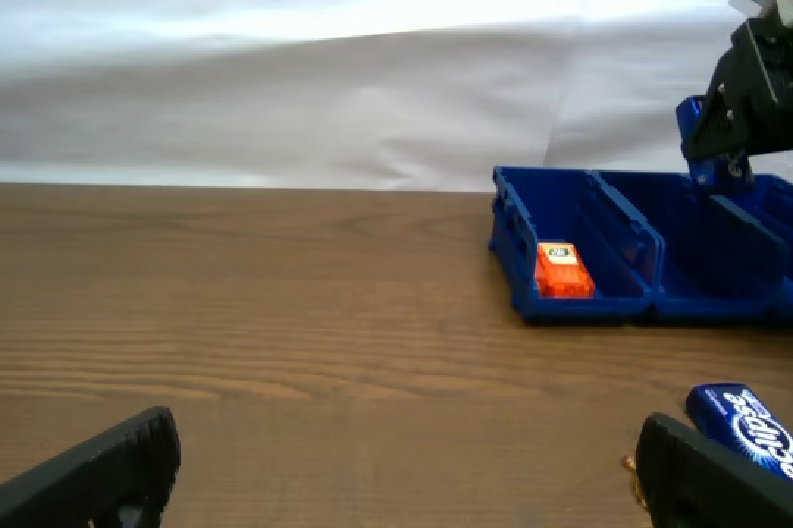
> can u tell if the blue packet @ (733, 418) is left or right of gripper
My answer: right.
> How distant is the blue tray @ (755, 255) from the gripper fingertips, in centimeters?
Close to 41.3 centimeters.
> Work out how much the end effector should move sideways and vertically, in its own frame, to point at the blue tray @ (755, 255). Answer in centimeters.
It's 27.3 centimeters right and 9.1 centimeters down in the gripper's frame.
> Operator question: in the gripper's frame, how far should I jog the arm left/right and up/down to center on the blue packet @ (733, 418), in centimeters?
Go 19.2 centimeters right and 13.5 centimeters down.
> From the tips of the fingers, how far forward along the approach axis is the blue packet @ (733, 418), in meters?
About 0.155 meters.
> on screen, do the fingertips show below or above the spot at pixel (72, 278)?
In the photo, the fingertips are below the spot at pixel (72, 278).
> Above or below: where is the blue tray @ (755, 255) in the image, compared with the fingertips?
In the image, the blue tray @ (755, 255) is above the fingertips.
